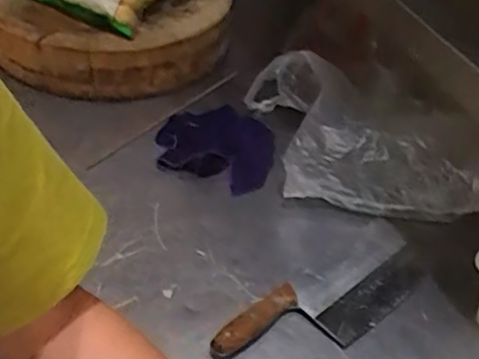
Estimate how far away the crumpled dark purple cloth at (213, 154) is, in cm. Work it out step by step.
Edges: (155, 142), (274, 142)
True size ~ 15.7 cm
Size in pixels = 274 - 155 = 119 px
Focal length ~ 620 px
Distance from the camera = focal length * true size / size in pixels = 620 * 15.7 / 119 = 81.8 cm
